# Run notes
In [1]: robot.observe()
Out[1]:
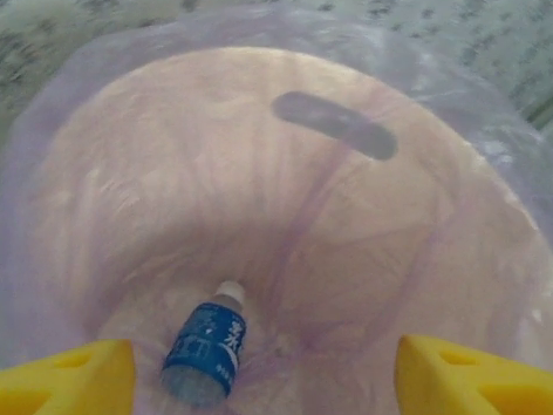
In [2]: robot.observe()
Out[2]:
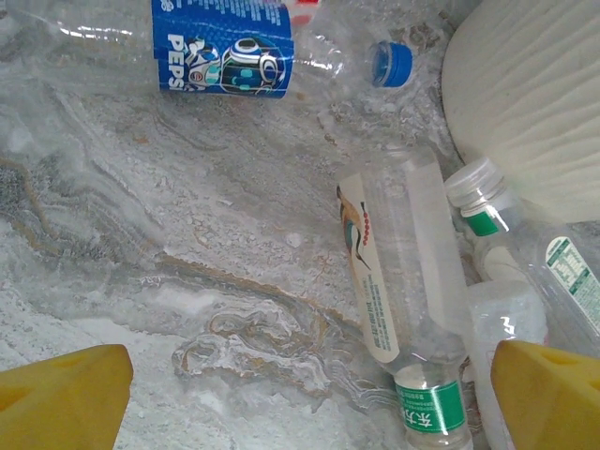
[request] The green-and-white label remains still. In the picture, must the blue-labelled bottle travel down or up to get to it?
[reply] Down.
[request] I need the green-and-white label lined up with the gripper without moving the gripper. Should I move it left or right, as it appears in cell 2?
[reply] Left.
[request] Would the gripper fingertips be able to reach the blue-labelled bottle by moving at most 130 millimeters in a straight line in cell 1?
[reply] No.
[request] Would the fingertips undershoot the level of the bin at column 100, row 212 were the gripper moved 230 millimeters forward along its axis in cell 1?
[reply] No.
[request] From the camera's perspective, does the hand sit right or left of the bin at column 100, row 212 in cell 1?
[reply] Right.
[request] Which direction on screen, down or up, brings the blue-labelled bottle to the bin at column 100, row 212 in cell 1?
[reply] Up.
